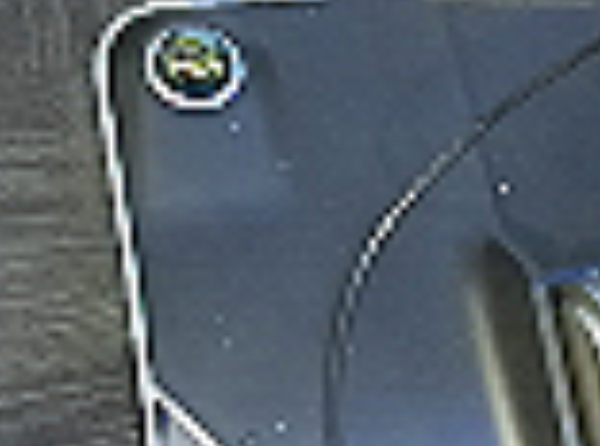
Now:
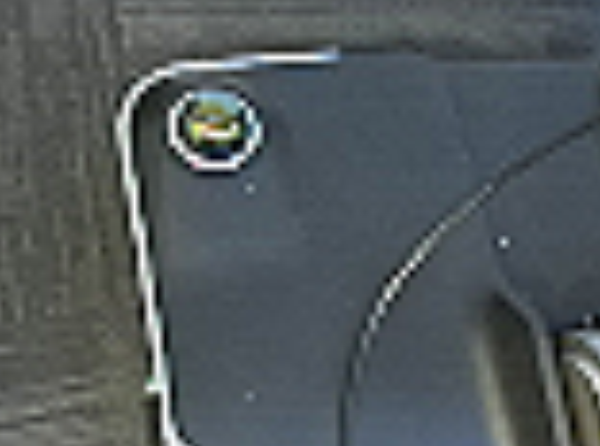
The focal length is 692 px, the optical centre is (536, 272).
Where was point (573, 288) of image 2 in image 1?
[575, 239]
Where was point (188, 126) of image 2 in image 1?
[166, 64]
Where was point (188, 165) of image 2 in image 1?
[167, 103]
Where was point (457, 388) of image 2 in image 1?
[451, 339]
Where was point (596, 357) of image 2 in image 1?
[595, 305]
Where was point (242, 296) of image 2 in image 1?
[223, 240]
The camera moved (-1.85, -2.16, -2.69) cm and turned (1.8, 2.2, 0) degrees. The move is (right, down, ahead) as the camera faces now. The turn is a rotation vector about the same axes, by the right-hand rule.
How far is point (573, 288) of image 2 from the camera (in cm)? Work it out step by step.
Same point in image 1: (575, 239)
Lens distortion: small
With the camera's turn undone = (575, 239) rotated by (-1.8, -2.2, 0) degrees = (548, 261)
Shift in y = 261 - 288 = -27 px
Pixels from centre = 261 - 272 = -11 px
Depth = (focal length * move down - pixels from centre * move ahead) / shift = (692 * (-2.16) - (-11) * (-2.69)) / (-27) = (-1494.72 - 29.59) / (-27) = -1524.31 / (-27) = 56.5 cm
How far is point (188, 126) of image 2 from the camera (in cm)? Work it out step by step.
Same point in image 1: (166, 64)
Lens distortion: small
With the camera's turn undone = (166, 64) rotated by (-1.8, -2.2, 0) degrees = (135, 83)
Shift in x = 135 - 188 = -53 px
Pixels from centre = 135 - 536 = -401 px
Depth = (focal length * move right - pixels from centre * move ahead) / shift = (692 * (-1.85) - (-401) * (-2.69)) / (-53) = (-1280.2 - 1078.69) / (-53) = -2358.89 / (-53) = 44.5 cm
